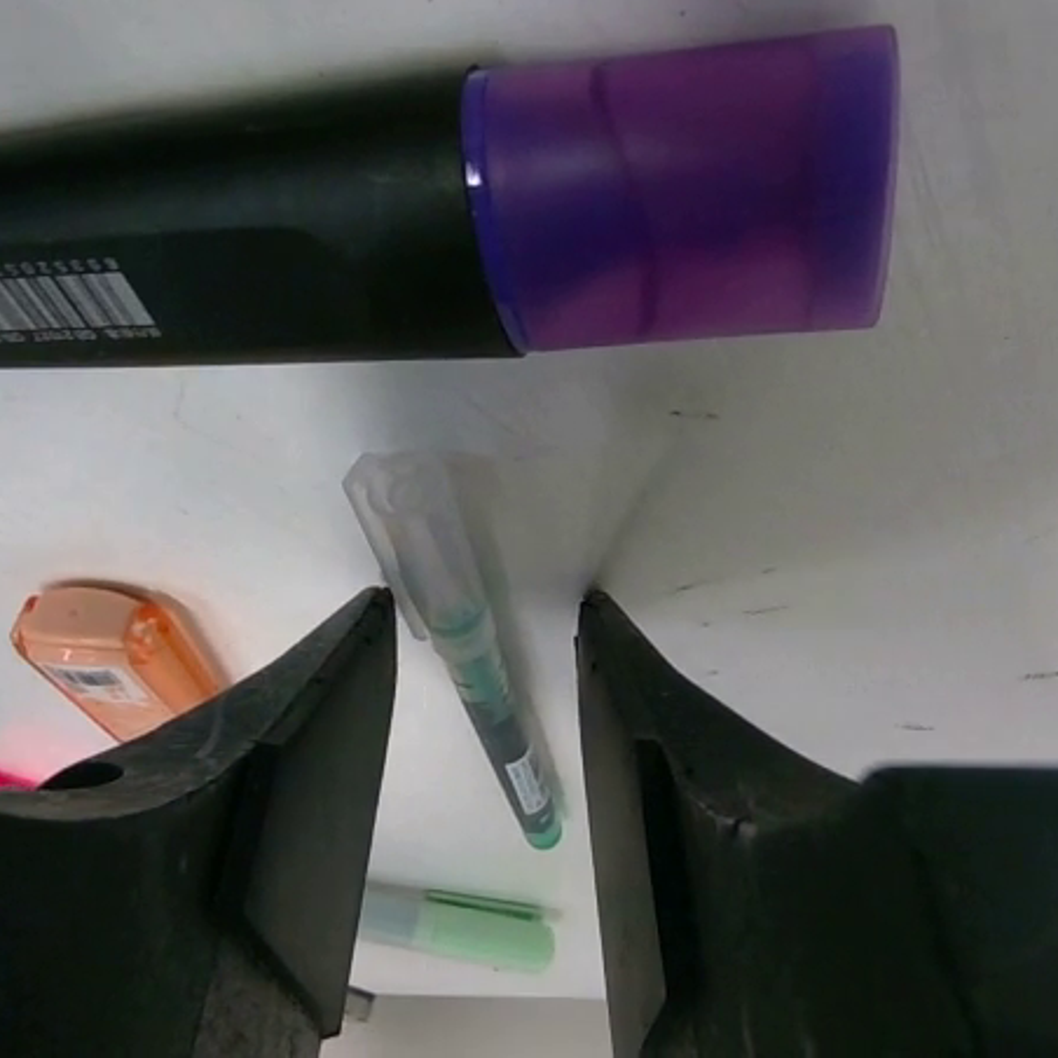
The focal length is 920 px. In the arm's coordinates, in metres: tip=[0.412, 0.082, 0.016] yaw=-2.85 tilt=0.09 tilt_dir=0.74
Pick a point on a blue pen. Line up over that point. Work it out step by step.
Blue pen: pixel (401, 497)
Spot straight below the gripper: (483, 605)
Error right in the picture ≈ -0.011 m
Error up in the picture ≈ 0.026 m
Picture right, in the arm's axes = (cos(yaw), sin(yaw)) = (cos(-2.85), sin(-2.85)) = (-0.958, -0.287)
Picture up, in the arm's axes = (-sin(yaw), cos(yaw)) = (0.287, -0.958)
Move = error right × picture right + error up × picture up = -0.011 × (-0.958, -0.287) + 0.026 × (0.287, -0.958) = (0.018, -0.022) m
Target = tip + move = (0.412, 0.082) + (0.018, -0.022) = (0.430, 0.060) m
Length of the move = √(0.018² + (-0.022)²) = 0.028 m
Already lined up (within 0.02 m)? 0.028 ≥ 0.02, so no
